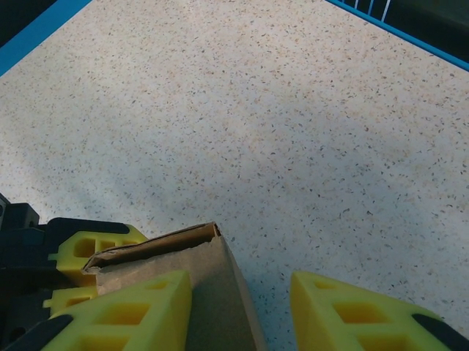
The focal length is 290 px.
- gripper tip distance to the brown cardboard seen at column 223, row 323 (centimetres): 1.3
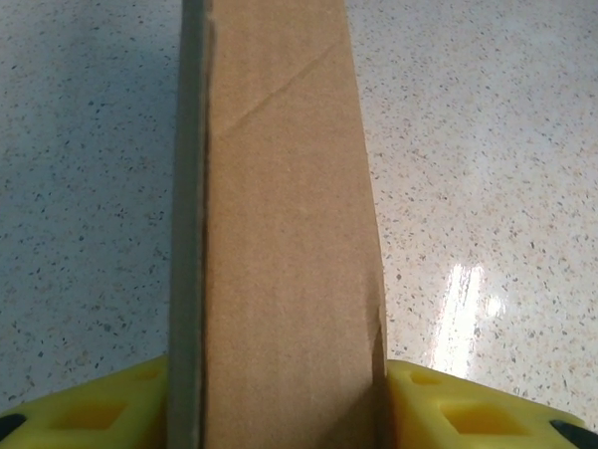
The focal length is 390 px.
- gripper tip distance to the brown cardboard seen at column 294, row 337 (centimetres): 2.1
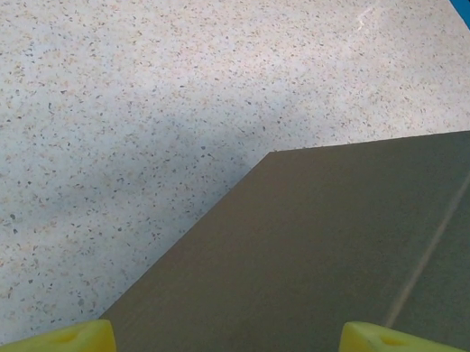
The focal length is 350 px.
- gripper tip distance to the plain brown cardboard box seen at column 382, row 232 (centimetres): 9.9
